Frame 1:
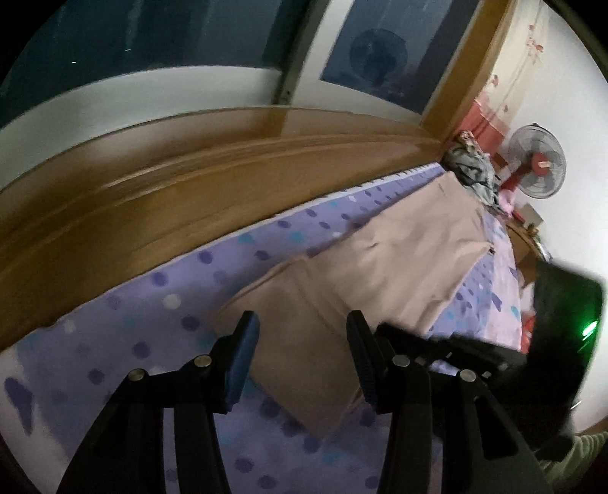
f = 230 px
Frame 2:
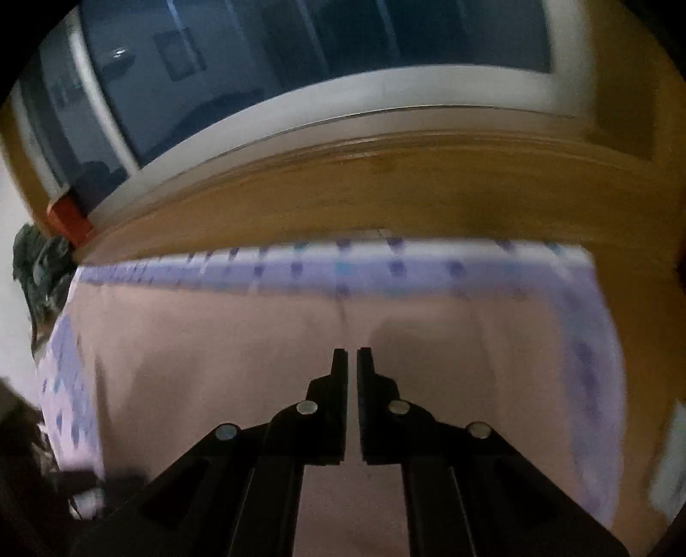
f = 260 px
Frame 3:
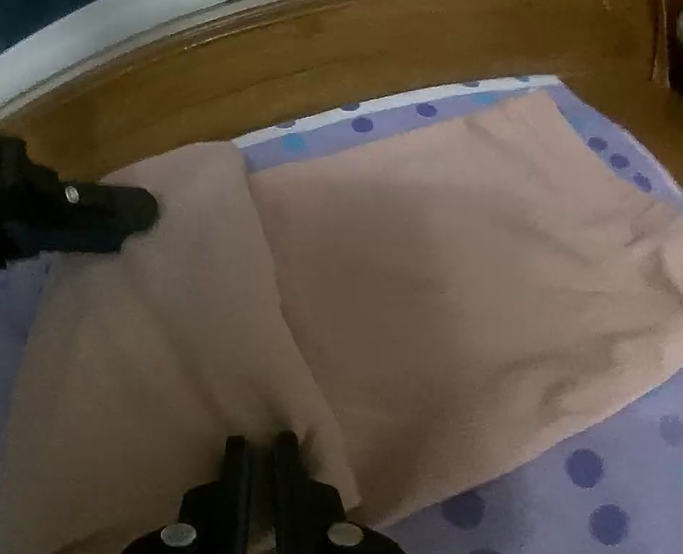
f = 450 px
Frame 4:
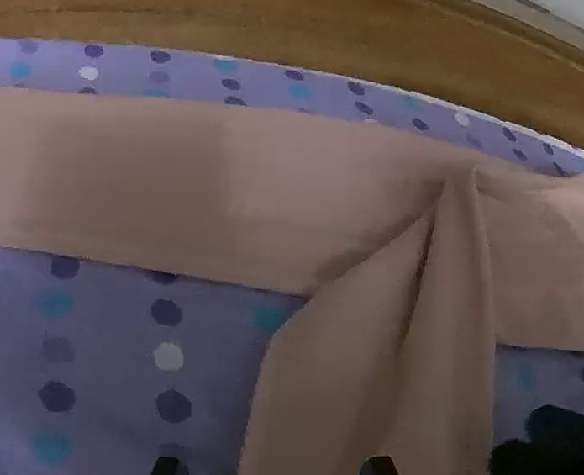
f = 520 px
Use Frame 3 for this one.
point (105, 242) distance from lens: 15.4 centimetres
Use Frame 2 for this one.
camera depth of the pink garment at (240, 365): 16.9 centimetres
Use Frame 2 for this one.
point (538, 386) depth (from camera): 10.9 centimetres
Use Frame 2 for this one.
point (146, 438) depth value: 14.1 centimetres
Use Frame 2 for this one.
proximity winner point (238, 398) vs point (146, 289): point (238, 398)
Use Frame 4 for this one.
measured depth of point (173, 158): 24.4 centimetres
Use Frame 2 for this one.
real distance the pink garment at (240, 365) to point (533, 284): 21.2 centimetres
